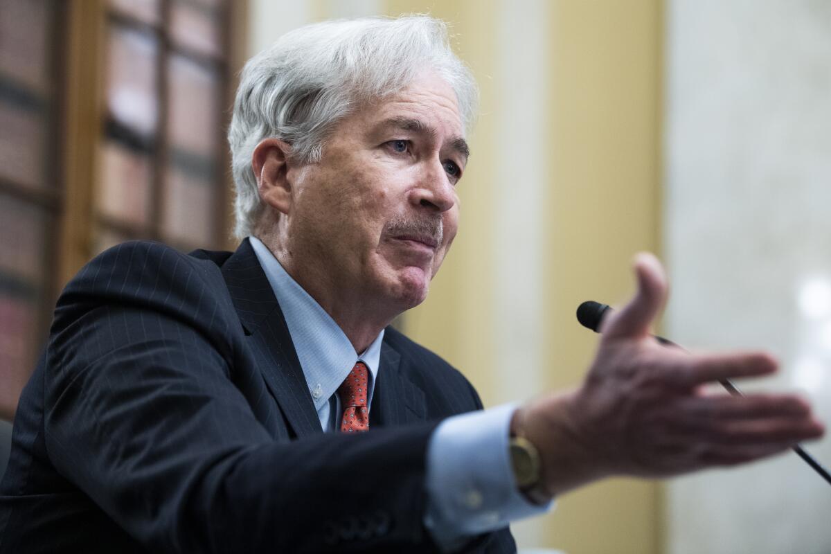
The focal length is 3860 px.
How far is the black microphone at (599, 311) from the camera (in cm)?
307.7
